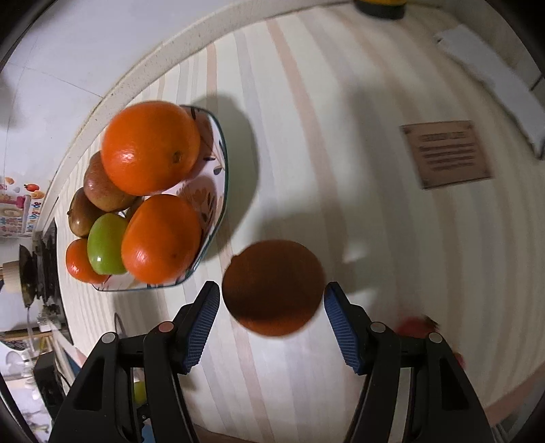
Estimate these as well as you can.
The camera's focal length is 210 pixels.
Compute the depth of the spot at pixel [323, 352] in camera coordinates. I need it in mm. ~127 mm
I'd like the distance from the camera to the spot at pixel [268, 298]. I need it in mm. ~100 mm
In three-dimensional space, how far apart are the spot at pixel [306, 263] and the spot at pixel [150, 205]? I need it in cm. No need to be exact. ~10 cm
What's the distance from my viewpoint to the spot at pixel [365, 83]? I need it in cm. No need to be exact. ~12 cm
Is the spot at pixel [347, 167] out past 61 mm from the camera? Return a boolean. true
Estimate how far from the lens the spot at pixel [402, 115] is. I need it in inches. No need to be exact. ~4 in
